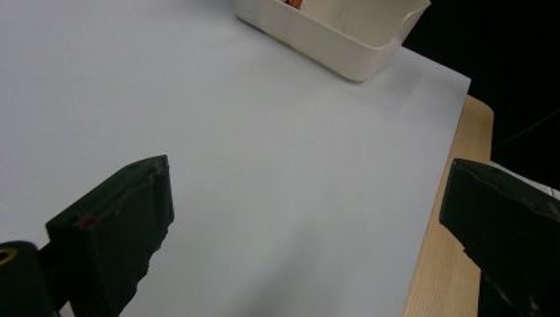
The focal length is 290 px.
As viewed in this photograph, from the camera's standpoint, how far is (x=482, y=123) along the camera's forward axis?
415mm

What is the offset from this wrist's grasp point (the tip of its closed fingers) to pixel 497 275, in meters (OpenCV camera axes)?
(0.044, 0.022, -0.043)

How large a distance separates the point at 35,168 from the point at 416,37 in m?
0.578

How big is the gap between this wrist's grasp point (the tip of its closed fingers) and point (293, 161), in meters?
0.129

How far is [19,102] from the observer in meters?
0.213

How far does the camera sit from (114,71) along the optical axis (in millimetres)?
264

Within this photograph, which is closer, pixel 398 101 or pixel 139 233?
pixel 139 233

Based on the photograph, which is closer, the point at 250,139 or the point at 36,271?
the point at 36,271

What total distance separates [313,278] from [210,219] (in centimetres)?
7.5

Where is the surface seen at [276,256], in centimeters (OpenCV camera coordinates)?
(-0.2, 6.2, 18.1)

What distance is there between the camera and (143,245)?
0.073 meters

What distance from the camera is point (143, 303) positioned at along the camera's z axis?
0.479 ft

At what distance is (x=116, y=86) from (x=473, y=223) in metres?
0.274

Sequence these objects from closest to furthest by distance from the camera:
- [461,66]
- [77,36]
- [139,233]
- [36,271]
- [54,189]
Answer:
[36,271]
[139,233]
[54,189]
[77,36]
[461,66]

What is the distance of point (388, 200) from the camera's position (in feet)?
0.784

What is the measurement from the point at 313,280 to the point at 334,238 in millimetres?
36

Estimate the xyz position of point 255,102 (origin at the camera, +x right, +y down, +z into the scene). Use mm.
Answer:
(-24, -56, 285)

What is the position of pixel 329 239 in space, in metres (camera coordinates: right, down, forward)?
(0.034, 0.056, 0.199)

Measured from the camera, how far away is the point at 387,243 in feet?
0.686

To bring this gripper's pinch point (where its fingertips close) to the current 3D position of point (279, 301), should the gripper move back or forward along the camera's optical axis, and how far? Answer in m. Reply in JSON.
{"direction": "forward", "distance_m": 0.050}

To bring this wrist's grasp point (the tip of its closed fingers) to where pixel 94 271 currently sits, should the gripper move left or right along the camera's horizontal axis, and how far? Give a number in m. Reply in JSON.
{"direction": "left", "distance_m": 0.046}

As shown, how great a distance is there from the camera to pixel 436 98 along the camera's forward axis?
1.284 feet

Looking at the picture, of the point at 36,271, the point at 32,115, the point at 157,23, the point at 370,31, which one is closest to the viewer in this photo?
the point at 36,271

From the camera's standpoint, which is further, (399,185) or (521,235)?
(399,185)

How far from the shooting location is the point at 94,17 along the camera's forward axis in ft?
1.042

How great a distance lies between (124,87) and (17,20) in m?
0.143
